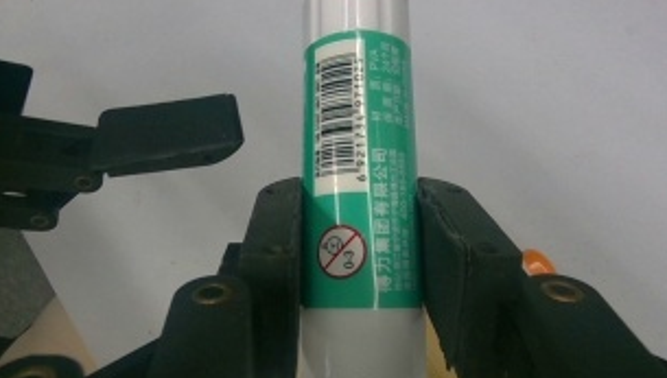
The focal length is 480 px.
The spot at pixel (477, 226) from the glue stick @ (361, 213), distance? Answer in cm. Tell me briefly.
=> Somewhere around 2.2 cm.
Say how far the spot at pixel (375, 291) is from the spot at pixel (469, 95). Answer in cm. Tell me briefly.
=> 20.9 cm
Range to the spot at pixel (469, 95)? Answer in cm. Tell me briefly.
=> Its depth is about 27.2 cm.
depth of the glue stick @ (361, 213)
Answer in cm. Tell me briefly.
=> It's 9.2 cm away.
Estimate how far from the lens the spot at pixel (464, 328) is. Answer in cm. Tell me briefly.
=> It's about 7.6 cm away.
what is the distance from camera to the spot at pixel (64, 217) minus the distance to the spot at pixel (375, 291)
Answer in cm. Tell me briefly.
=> About 22.0 cm further away.
